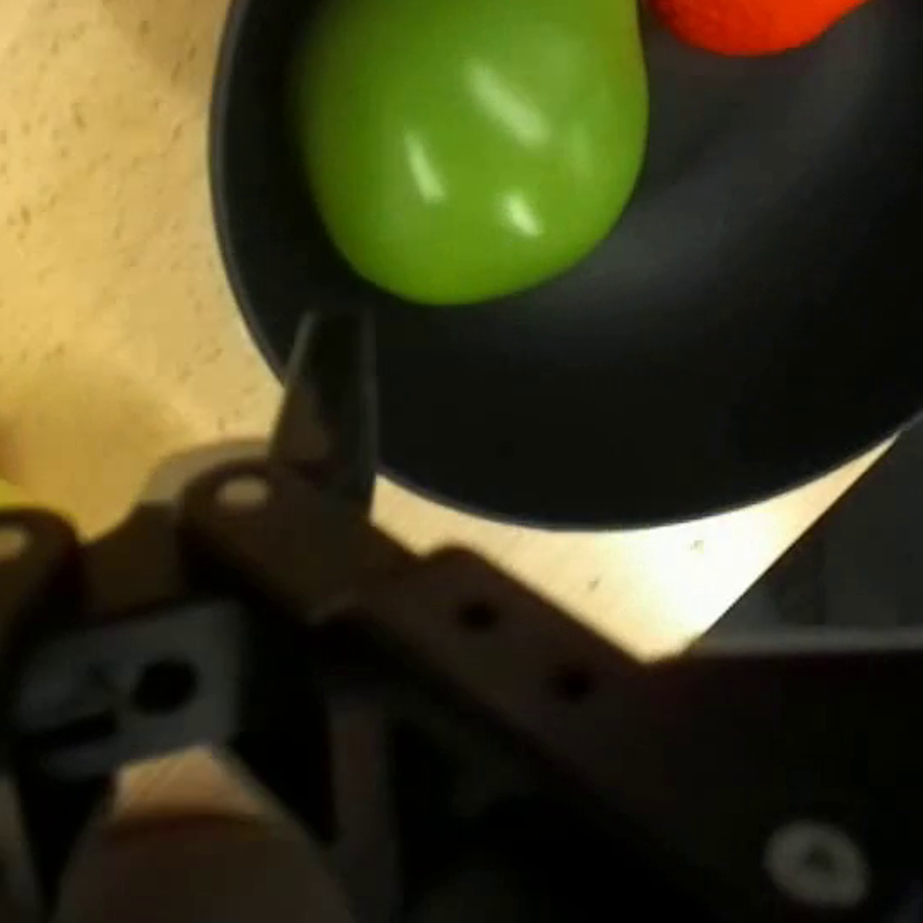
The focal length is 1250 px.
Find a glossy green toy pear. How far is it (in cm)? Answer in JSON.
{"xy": [467, 57], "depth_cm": 20.3}
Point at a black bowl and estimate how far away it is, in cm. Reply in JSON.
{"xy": [877, 176], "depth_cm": 28.6}
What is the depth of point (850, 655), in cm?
9.5
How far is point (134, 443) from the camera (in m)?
0.288
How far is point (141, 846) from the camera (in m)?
0.335
